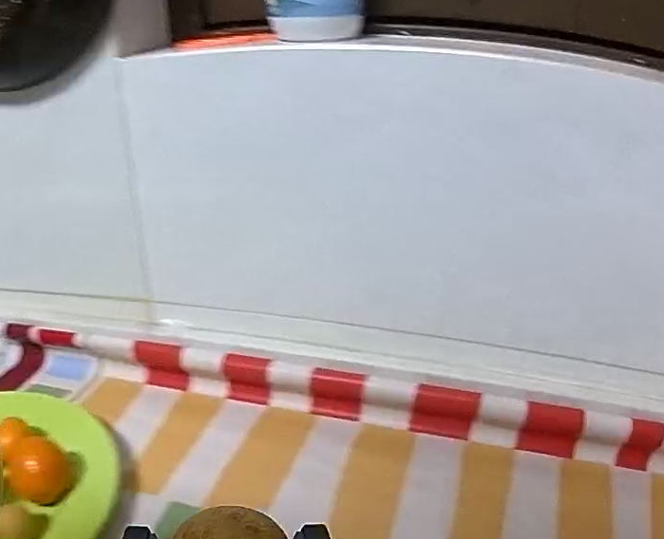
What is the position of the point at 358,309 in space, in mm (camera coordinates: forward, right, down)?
(394, 18, 27)

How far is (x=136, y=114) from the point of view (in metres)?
0.375

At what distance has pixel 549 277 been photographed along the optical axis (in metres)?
0.352

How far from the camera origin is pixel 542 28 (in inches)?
14.11

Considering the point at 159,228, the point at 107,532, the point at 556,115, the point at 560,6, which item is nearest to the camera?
the point at 107,532

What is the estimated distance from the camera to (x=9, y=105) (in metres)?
0.393

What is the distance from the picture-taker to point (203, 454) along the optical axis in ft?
1.178

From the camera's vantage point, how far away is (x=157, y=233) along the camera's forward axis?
16.12 inches

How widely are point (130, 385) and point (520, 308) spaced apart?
0.294 metres

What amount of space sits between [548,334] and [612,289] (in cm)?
5.3

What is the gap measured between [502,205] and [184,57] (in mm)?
215

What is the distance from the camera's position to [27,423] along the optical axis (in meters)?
0.338

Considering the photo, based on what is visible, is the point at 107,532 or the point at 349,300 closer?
the point at 107,532

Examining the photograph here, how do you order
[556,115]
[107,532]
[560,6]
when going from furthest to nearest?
[560,6], [556,115], [107,532]

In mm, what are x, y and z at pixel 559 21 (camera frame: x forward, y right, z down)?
(353, 158, -173)

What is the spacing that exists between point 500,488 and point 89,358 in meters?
0.330

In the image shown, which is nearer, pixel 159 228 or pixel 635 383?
pixel 635 383

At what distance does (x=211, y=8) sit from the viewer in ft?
1.328

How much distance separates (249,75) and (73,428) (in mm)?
257

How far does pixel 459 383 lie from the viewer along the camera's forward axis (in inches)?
14.68

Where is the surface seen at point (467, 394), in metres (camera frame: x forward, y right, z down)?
(0.366, 0.089, 0.077)

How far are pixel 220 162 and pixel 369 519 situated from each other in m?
0.241

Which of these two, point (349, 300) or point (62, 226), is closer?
point (349, 300)
